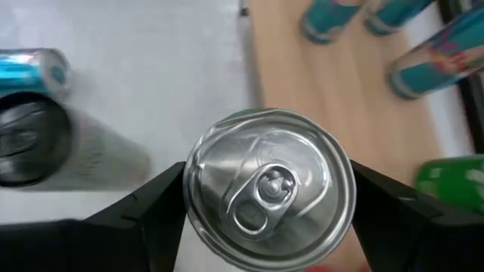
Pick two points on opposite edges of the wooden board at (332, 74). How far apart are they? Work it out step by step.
Actual size ≈ 22.8 cm
Endpoints: (253, 36), (430, 121)
Apparent size = sqrt((430 - 253)^2 + (121 - 36)^2) = 196 px
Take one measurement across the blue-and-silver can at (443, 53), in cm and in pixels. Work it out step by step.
Actual size ≈ 4.5 cm
Endpoints: (432, 37), (460, 78)
Apparent size = sqrt((460 - 432)^2 + (78 - 37)^2) = 50 px
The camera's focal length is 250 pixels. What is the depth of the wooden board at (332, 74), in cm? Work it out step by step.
Depth = focal length * actual size / apparent size = 250 * 22.8 / 196 = 29.1 cm
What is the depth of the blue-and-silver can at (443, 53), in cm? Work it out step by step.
Depth = focal length * actual size / apparent size = 250 * 4.5 / 50 = 22.5 cm
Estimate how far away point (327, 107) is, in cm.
27.3
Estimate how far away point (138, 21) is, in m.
0.325
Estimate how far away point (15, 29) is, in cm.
30.6
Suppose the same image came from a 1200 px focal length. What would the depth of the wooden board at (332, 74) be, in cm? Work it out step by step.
Depth = focal length * actual size / apparent size = 1200 * 22.8 / 196 = 139.6 cm
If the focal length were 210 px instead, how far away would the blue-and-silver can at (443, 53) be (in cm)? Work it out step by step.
Depth = focal length * actual size / apparent size = 210 * 4.5 / 50 = 18.9 cm
